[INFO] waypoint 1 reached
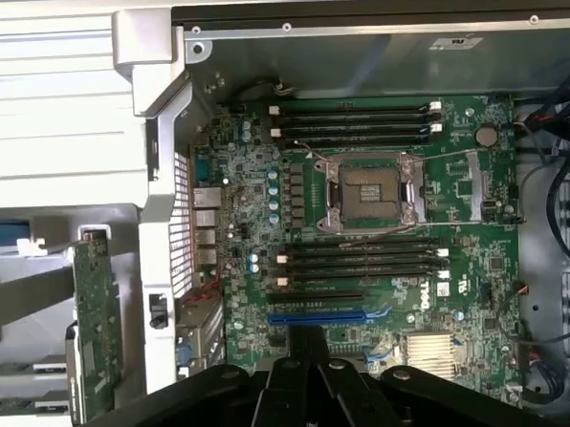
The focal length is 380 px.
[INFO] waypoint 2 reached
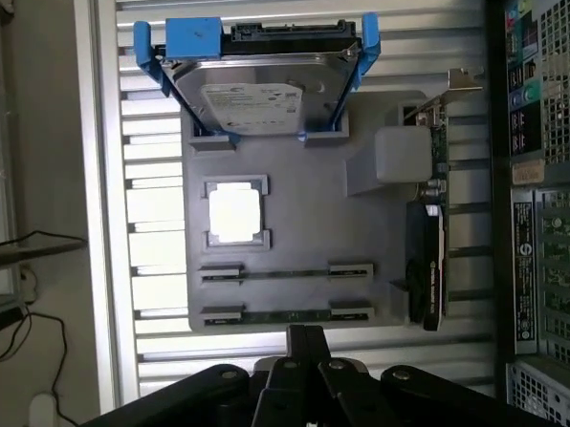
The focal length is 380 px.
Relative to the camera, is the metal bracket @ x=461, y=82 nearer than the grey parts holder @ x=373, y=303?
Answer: Yes
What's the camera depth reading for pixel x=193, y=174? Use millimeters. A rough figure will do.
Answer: 329 mm
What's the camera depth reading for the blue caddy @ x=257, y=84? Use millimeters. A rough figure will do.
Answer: 210 mm
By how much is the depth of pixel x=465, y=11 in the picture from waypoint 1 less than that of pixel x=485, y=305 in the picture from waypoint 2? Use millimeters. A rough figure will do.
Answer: 116 mm
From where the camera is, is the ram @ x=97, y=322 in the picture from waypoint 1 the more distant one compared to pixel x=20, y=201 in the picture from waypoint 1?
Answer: No
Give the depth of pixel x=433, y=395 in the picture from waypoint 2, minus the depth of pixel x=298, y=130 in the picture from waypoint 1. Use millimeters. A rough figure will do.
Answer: -267 mm
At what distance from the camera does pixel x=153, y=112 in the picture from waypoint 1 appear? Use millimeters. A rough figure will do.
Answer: 220 mm
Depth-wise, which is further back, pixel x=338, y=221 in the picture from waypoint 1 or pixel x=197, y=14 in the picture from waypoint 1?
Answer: Pixel x=338, y=221 in the picture from waypoint 1
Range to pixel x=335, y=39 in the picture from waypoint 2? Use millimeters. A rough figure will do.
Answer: 182 mm
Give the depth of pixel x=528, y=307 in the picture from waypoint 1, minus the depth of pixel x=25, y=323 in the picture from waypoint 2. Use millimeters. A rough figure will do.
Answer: -851 mm
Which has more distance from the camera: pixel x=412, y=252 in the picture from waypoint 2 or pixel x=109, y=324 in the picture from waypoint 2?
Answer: Pixel x=109, y=324 in the picture from waypoint 2
